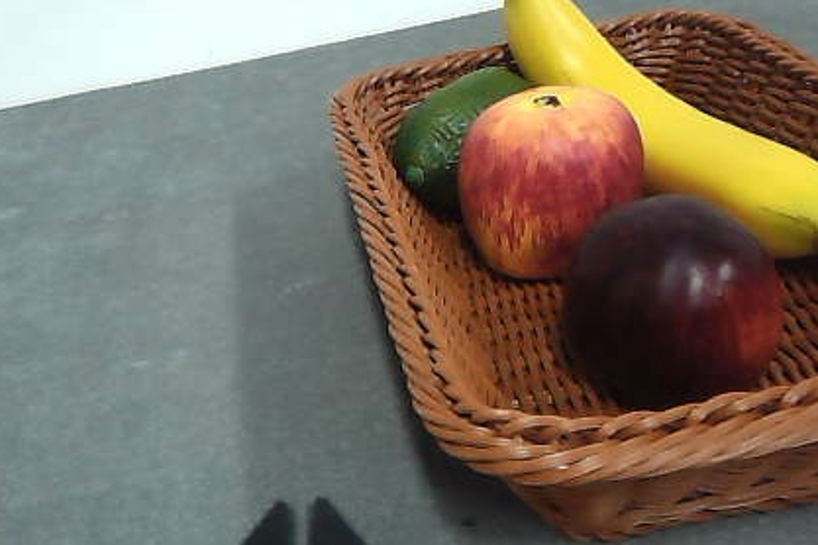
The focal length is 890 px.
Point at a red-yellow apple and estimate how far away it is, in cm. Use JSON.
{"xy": [552, 153], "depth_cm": 31.5}
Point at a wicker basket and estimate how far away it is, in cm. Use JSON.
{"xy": [605, 469], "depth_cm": 20.4}
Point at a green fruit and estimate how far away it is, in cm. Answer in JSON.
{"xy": [434, 126], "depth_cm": 38.3}
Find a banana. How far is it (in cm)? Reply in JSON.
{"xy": [791, 202], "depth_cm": 30.6}
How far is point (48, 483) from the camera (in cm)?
32.0
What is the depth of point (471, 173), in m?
0.337
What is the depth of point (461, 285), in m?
0.358
